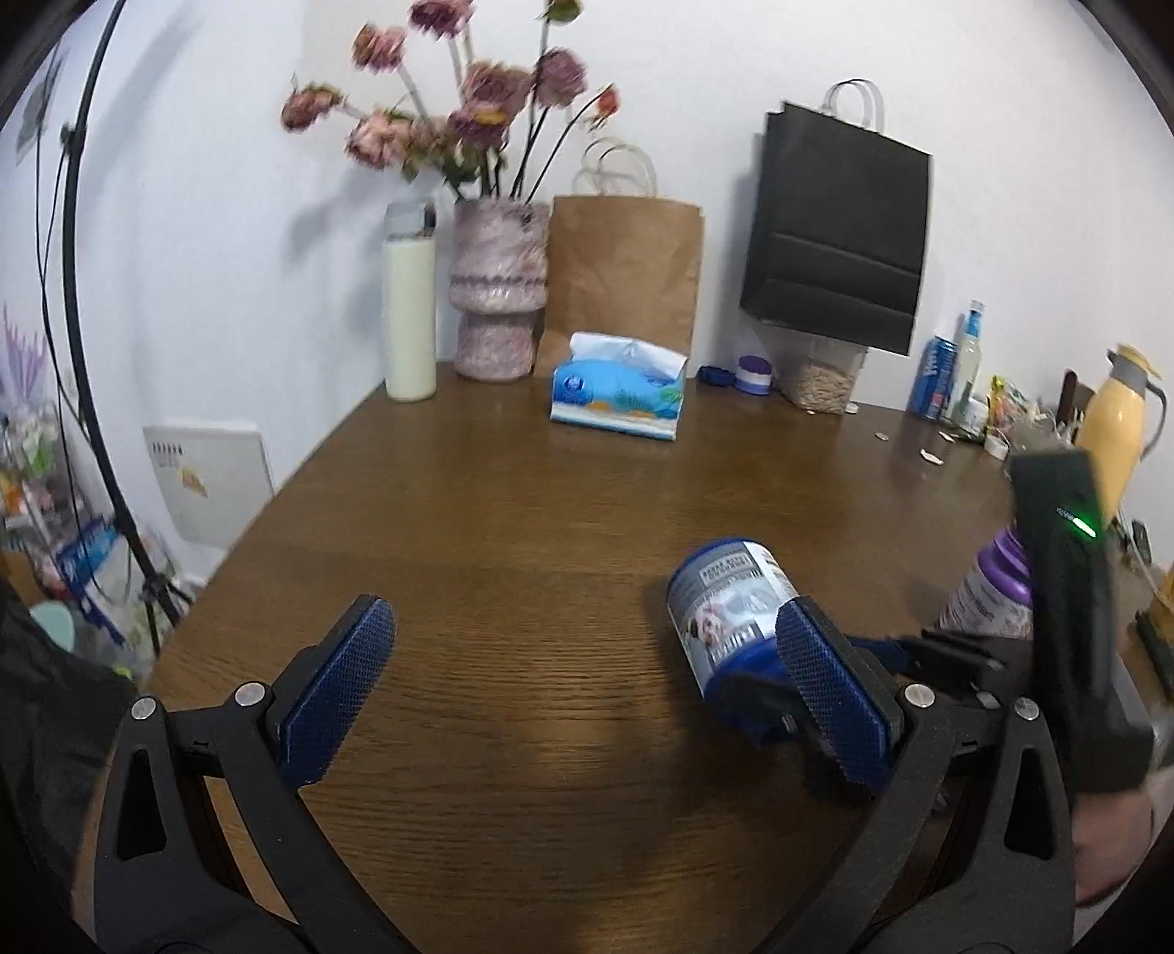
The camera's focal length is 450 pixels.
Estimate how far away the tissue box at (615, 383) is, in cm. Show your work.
Actual span ≈ 13.1 cm
Opposite edges: (554, 372), (682, 395)
Span in pixels = sqrt((682 - 554)^2 + (395 - 372)^2) = 130 px
Distance from the camera = focal length * actual span / span in pixels = 450 * 13.1 / 130 = 45.3 cm
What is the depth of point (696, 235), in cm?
52.3
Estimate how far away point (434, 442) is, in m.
0.413
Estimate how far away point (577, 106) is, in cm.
48.5
